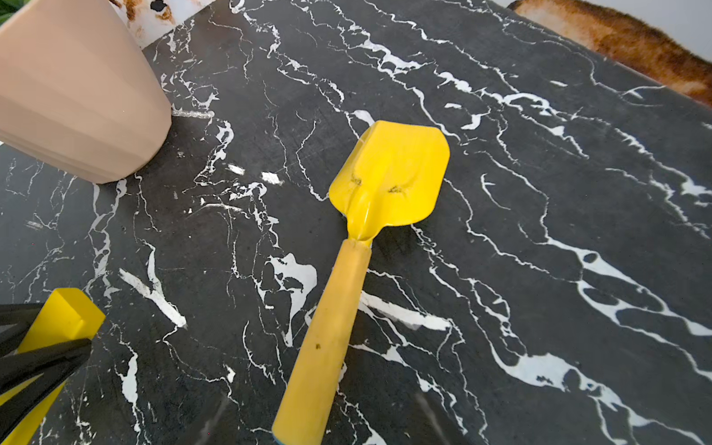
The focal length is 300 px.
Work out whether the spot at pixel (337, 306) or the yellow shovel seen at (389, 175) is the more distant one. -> That would be the yellow shovel seen at (389, 175).
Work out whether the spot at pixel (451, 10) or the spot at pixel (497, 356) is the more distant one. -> That would be the spot at pixel (451, 10).
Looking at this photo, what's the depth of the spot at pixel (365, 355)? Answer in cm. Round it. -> 17 cm.
